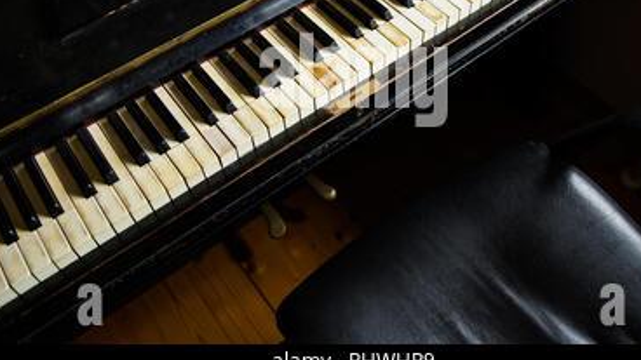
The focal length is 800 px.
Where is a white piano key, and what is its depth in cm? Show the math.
Position in the image: (51, 225)
Edges: (16, 166), (74, 260)
Size in the image = sqrt((74 - 16)^2 + (260 - 166)^2) = 110 px
Real size: about 13.2 cm
Depth = focal length * real size / size in the image = 800 * 13.2 / 110 = 96.0 cm
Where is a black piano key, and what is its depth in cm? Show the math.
Position in the image: (44, 188)
Edges: (28, 159), (58, 216)
Size in the image = sqrt((58 - 28)^2 + (216 - 159)^2) = 64 px
Real size: about 7.9 cm
Depth = focal length * real size / size in the image = 800 * 7.9 / 64 = 98.8 cm
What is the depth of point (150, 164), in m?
1.009
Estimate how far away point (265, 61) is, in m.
1.085
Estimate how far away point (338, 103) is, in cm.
109.3
